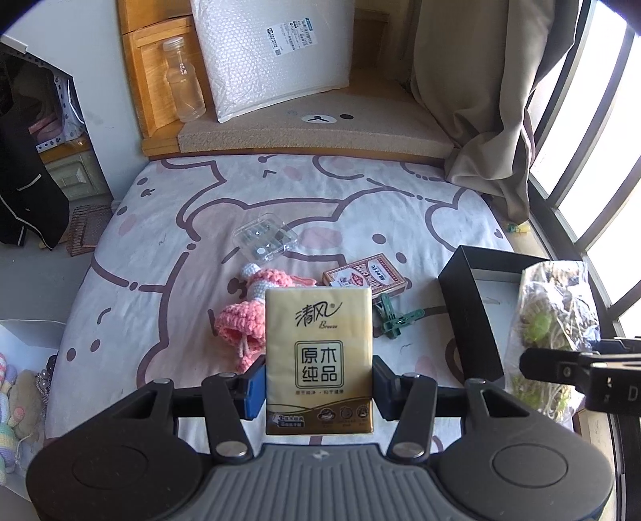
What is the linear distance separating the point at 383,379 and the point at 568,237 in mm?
583

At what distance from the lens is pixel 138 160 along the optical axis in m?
0.509

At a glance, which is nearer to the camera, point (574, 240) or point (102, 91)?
point (102, 91)

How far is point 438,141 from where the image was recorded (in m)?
0.521

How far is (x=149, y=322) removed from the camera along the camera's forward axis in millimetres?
325

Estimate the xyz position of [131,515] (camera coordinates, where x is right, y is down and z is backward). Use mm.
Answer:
(-34, 41, -35)

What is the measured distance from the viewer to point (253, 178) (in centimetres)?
49.3

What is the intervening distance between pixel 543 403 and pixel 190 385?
1.038ft

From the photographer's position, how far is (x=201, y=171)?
49.7 centimetres

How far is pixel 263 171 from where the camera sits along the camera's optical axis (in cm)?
50.5

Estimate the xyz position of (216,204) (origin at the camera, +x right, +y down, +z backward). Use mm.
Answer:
(-166, -141, -447)

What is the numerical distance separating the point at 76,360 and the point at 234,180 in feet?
1.265

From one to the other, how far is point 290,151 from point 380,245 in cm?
27.2

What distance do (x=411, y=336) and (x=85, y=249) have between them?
72.9 centimetres

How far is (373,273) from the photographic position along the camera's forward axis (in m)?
0.367

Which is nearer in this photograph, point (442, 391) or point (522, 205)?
point (442, 391)

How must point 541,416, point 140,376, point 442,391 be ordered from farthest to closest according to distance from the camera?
point 140,376 → point 442,391 → point 541,416

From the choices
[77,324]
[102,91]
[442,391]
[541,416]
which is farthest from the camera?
[102,91]

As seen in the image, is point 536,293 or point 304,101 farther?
point 304,101

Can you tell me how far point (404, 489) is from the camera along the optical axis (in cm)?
4.8

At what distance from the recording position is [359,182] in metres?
0.507

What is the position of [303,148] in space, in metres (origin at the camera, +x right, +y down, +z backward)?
(-0.032, -0.277, -0.530)

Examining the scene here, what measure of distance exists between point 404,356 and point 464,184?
0.427 metres
